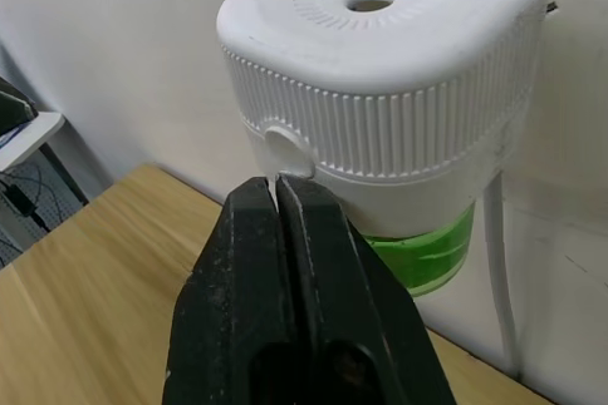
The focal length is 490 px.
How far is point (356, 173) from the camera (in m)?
0.088
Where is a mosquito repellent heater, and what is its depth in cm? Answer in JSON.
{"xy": [381, 47], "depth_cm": 8.0}
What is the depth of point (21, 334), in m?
0.456
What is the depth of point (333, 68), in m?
0.080
